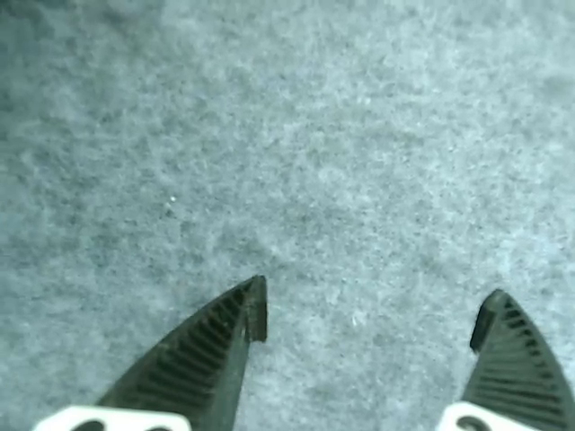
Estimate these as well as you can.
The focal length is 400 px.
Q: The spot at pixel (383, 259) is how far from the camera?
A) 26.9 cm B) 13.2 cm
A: B) 13.2 cm
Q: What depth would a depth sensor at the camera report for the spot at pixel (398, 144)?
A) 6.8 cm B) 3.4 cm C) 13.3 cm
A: C) 13.3 cm
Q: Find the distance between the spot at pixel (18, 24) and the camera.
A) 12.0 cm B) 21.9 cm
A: A) 12.0 cm
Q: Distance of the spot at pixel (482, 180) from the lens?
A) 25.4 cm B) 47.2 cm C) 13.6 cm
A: C) 13.6 cm
